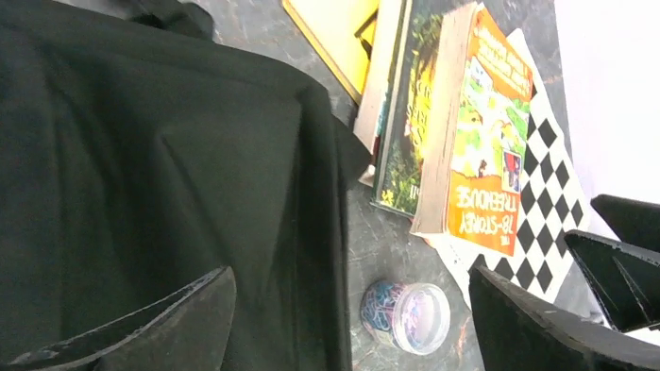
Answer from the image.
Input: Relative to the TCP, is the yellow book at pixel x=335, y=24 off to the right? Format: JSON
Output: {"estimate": false}
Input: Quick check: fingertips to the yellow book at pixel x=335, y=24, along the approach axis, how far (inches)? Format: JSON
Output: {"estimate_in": 10.9}
